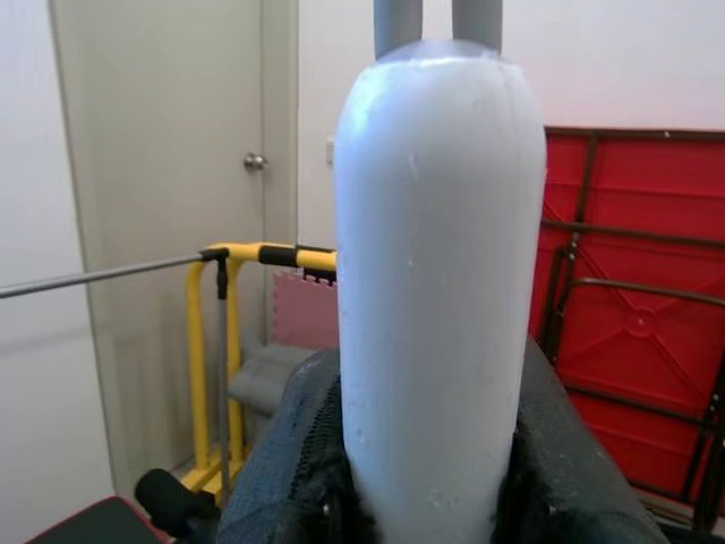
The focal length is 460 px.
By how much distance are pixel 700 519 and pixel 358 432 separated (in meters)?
1.330

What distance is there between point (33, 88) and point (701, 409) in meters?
1.518

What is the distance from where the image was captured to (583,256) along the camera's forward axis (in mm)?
1085

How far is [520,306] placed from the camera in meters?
0.062

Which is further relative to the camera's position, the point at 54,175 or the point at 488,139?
the point at 54,175

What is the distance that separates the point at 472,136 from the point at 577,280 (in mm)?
1146

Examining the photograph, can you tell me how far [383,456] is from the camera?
0.198ft

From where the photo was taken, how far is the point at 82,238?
946 millimetres

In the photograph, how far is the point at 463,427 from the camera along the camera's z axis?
0.191 ft

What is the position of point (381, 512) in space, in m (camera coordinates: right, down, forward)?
(0.002, 0.034, 0.062)

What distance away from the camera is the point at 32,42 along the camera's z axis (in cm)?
82.1

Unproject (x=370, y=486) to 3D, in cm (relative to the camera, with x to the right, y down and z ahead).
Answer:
(0.1, 3.1, 6.2)

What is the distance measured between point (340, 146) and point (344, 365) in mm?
30

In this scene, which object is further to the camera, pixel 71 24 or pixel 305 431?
pixel 71 24

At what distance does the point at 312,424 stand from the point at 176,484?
2.759 feet

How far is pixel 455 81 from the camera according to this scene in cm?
5.7

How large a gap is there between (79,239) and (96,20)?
0.452 m

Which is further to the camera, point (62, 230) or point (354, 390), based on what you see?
point (62, 230)

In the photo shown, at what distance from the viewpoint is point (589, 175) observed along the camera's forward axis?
1045 mm

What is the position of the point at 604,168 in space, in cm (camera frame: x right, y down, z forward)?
(54.3, -21.1, 103.2)

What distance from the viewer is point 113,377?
3.452 ft
